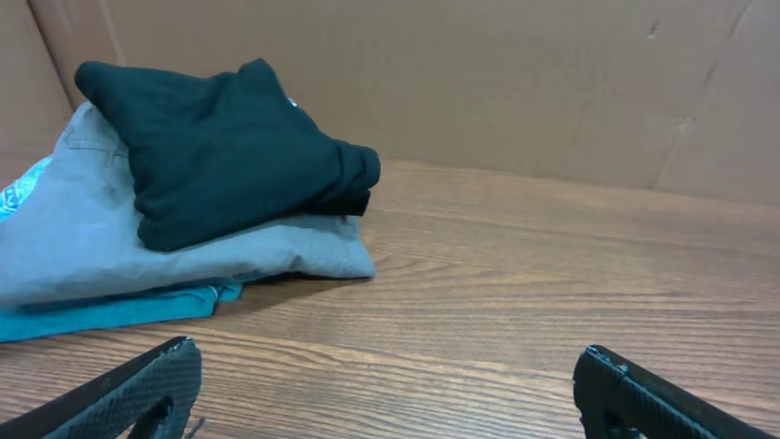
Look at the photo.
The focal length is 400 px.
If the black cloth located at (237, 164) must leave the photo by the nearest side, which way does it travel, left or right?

left

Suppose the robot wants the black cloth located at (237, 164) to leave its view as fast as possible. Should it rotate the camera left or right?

right

